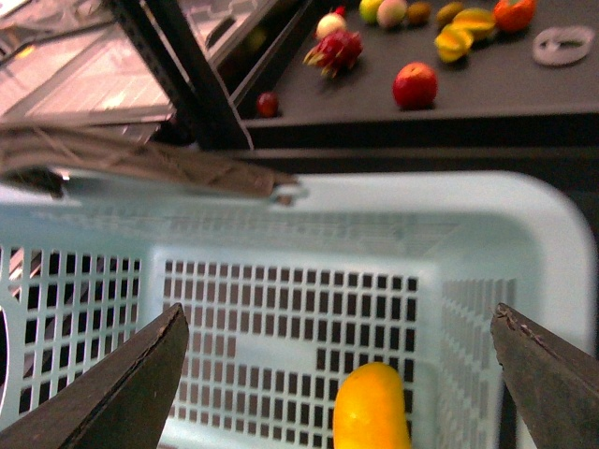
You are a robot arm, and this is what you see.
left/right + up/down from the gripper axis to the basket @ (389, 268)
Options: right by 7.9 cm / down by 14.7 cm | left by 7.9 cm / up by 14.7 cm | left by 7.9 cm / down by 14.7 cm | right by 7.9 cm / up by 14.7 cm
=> right by 7.9 cm / down by 14.7 cm
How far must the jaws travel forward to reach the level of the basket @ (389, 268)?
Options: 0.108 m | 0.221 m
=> 0.221 m
